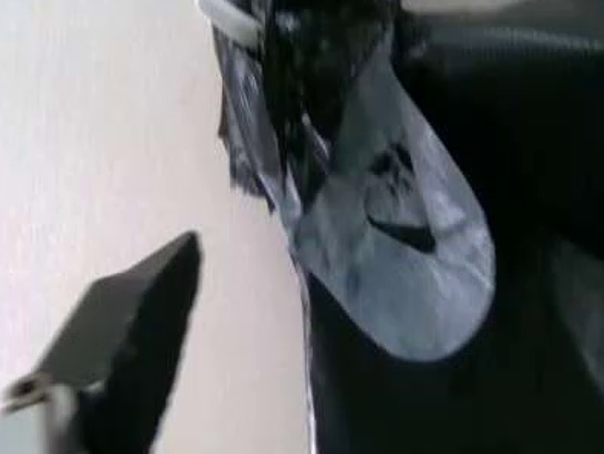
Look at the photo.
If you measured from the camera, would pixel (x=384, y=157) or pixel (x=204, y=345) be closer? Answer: The nearer one is pixel (x=384, y=157).
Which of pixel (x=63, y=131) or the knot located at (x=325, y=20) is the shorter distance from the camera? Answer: The knot located at (x=325, y=20) is nearer the lens.
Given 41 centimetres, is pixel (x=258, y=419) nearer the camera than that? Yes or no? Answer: yes
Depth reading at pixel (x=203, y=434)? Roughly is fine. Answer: About 29 centimetres from the camera.
